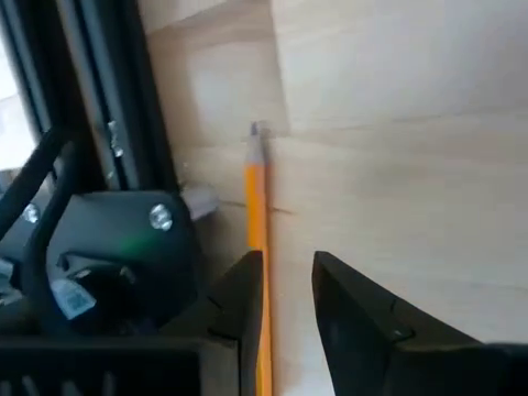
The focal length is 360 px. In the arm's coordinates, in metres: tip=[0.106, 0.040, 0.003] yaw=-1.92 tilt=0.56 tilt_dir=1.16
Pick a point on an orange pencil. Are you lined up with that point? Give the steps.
Orange pencil: pixel (256, 204)
Going straight down, the gripper lands at: (316, 237)
Gap right in the image ≈ -0.023 m
Gap up in the image ≈ 0.010 m
Image right, in the arm's axes = (cos(yaw), sin(yaw)) = (cos(-1.92), sin(-1.92)) = (-0.342, -0.940)
Image up, in the arm's axes = (-sin(yaw), cos(yaw)) = (0.940, -0.342)
Move = gap right * image right + gap up * image up = -0.023 * (-0.342, -0.940) + 0.010 * (0.940, -0.342) = (0.017, 0.018) m
Target = tip + move = (0.106, 0.040) + (0.017, 0.018) = (0.123, 0.058) m
Distance to move = sqrt(0.017^2 + 0.018^2) = 0.025 m
Lined up (within 0.02 m)? 0.025 >= 0.02, so no
